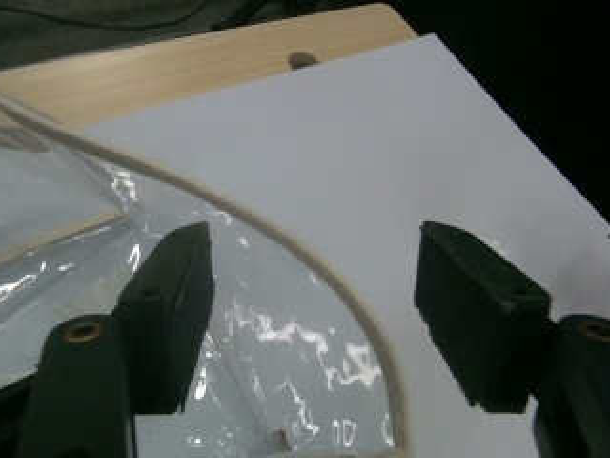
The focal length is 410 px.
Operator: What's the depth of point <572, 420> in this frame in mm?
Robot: Approx. 66 mm.
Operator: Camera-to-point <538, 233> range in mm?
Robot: Approx. 539 mm.
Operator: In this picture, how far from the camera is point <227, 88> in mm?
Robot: Approx. 450 mm.
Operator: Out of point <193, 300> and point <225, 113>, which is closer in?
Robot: Point <193, 300>.
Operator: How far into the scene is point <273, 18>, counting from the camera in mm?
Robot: Approx. 1528 mm.
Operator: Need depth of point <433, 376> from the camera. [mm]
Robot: Approx. 390 mm.
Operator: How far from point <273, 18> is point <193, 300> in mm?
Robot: Approx. 1655 mm.
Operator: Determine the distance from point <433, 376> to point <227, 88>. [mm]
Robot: Approx. 360 mm.
